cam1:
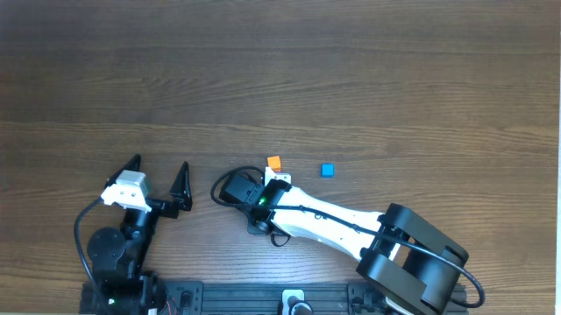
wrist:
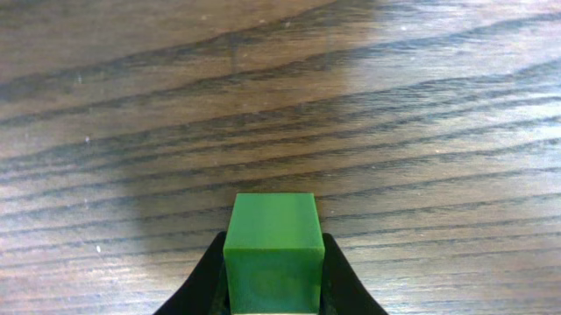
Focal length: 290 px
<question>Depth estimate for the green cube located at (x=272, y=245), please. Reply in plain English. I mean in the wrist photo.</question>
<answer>Relative to the camera, the green cube located at (x=272, y=245) sits at a depth of 2.8in.</answer>
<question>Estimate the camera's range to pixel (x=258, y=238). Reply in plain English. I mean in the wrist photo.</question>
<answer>The camera's distance to pixel (x=258, y=238) comes out to 2.9in.</answer>
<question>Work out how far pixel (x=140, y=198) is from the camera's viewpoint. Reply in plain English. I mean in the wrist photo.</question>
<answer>Along the camera's viewing axis, pixel (x=140, y=198) is 3.9in out.</answer>
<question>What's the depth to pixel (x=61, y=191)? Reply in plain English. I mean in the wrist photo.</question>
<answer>The depth of pixel (x=61, y=191) is 3.8in.</answer>
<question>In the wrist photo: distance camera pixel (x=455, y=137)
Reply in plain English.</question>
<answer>The distance from the camera to pixel (x=455, y=137) is 3.4in.</answer>
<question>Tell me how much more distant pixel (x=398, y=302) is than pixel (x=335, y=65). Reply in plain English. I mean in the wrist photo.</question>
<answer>The depth offset of pixel (x=398, y=302) relative to pixel (x=335, y=65) is 1.5in.</answer>
